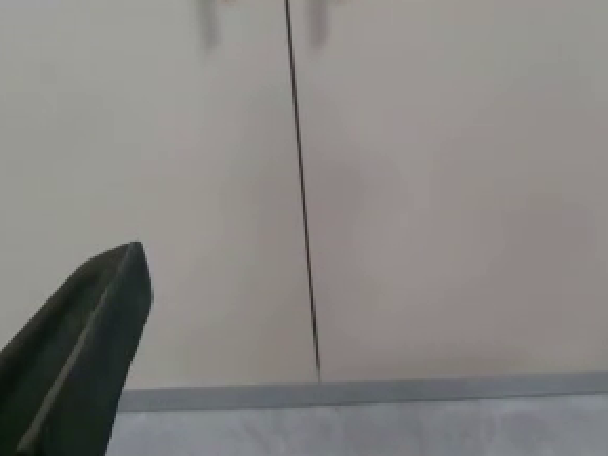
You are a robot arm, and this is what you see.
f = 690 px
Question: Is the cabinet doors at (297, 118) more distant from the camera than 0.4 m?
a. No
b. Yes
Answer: b

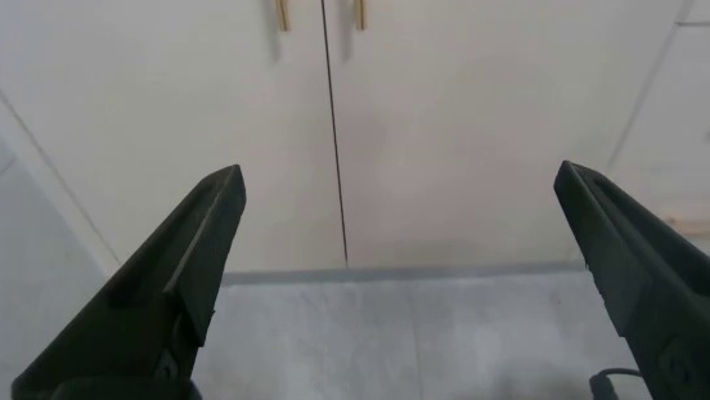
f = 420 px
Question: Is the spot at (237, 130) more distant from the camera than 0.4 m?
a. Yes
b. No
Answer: a

